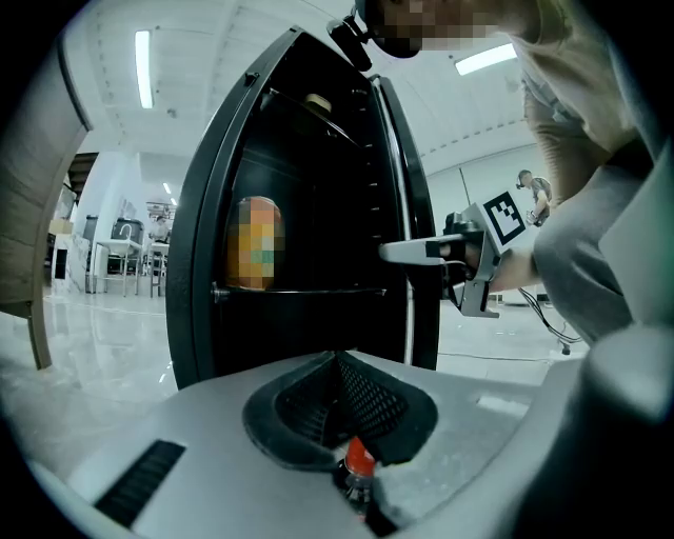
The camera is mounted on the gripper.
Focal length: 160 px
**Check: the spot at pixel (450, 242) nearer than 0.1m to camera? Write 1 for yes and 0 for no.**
0

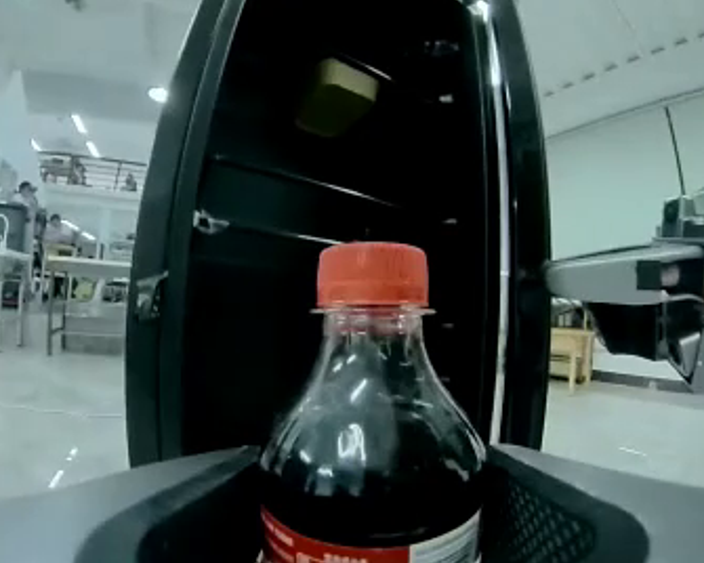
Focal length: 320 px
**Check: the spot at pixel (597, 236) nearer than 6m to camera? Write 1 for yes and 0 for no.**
1

